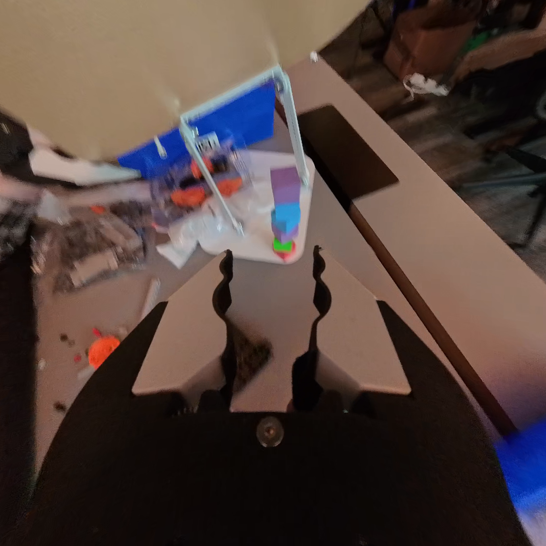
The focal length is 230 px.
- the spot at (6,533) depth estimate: 23 cm
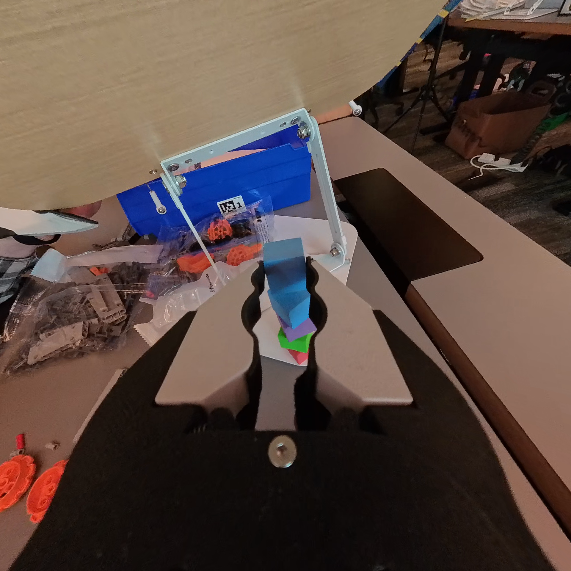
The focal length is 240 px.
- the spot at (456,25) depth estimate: 138 cm
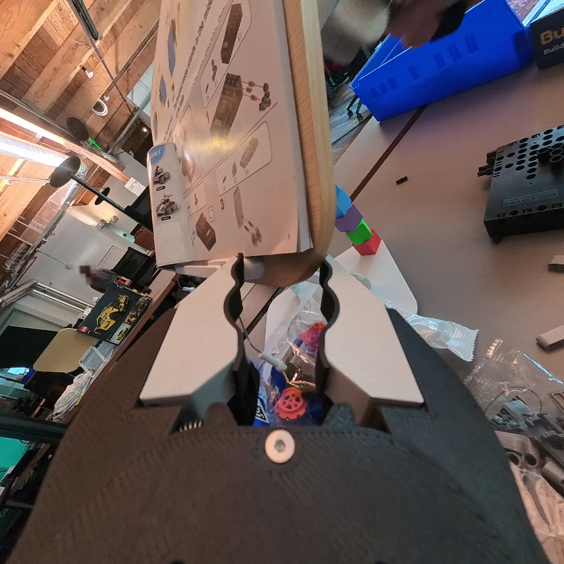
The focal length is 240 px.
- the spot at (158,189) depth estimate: 27 cm
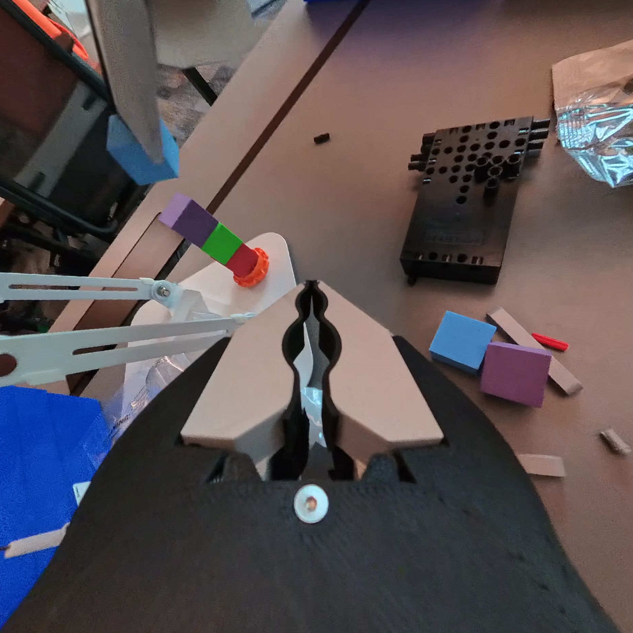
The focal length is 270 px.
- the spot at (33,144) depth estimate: 86 cm
